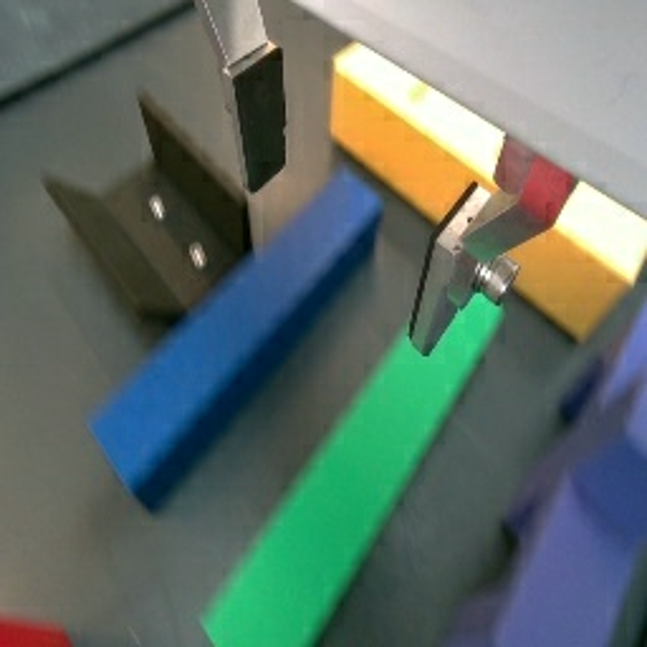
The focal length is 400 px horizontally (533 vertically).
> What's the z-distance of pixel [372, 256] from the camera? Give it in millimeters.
293 mm
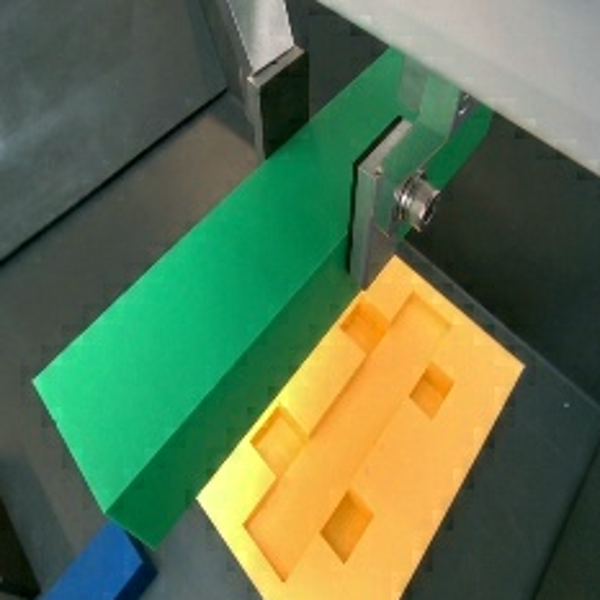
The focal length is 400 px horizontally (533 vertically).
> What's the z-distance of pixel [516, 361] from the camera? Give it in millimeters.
317 mm
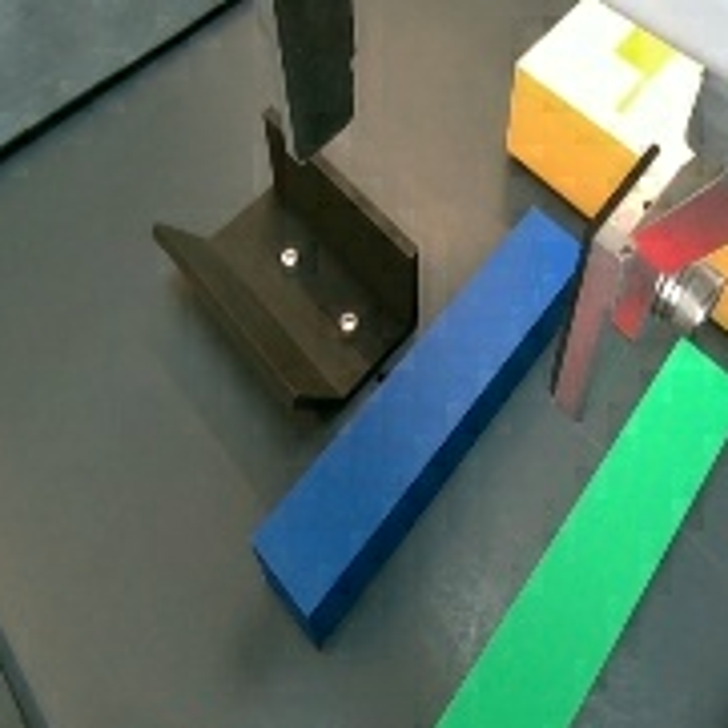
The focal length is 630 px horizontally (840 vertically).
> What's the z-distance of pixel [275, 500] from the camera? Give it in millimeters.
311 mm
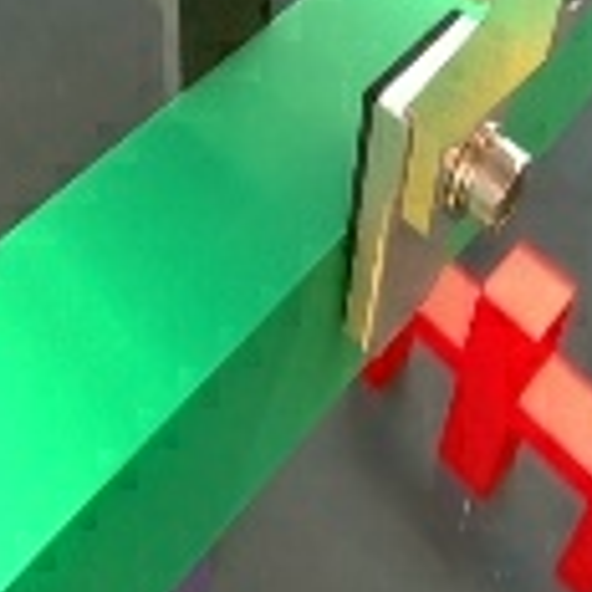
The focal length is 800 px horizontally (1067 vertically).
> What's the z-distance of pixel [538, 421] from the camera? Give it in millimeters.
356 mm
